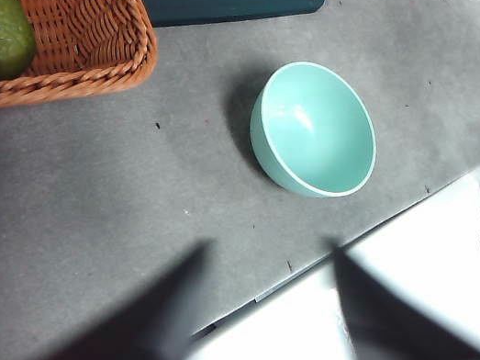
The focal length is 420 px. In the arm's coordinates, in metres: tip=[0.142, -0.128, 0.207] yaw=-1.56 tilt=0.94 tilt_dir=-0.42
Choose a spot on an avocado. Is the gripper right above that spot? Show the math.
Avocado: at (2, 44)
Where the gripper would land: (123, 309)
Gap right in the image ≈ -0.101 m
Gap up in the image ≈ 0.128 m
Image right, in the arm's axes = (cos(yaw), sin(yaw)) = (cos(-1.56), sin(-1.56)) = (0.011, -1.000)
Image up, in the arm's axes = (-sin(yaw), cos(yaw)) = (1.000, 0.011)
Move = gap right · image right + gap up · image up = -0.101 · (0.011, -1.000) + 0.128 · (1.000, 0.011) = (0.127, 0.102) m
Goal = tip + move = (0.142, -0.128) + (0.127, 0.102) = (0.269, -0.026) m
Distance to move = √(0.127² + 0.102²) = 0.163 m
Lined up (within 0.02 m)? 0.163 ≥ 0.02, so no
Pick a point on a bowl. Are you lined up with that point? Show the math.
Bowl: at (312, 133)
Where the gripper would land: (123, 309)
Gap right in the image ≈ 0.154 m
Gap up in the image ≈ 0.167 m
Image right, in the arm's axes = (cos(yaw), sin(yaw)) = (cos(-1.56), sin(-1.56)) = (0.011, -1.000)
Image up, in the arm's axes = (-sin(yaw), cos(yaw)) = (1.000, 0.011)
Move = gap right · image right + gap up · image up = 0.154 · (0.011, -1.000) + 0.167 · (1.000, 0.011) = (0.169, -0.152) m
Goal = tip + move = (0.142, -0.128) + (0.169, -0.152) = (0.311, -0.280) m
Distance to move = √(0.169² + (-0.152)²) = 0.227 m
Lined up (within 0.02 m)? 0.227 ≥ 0.02, so no
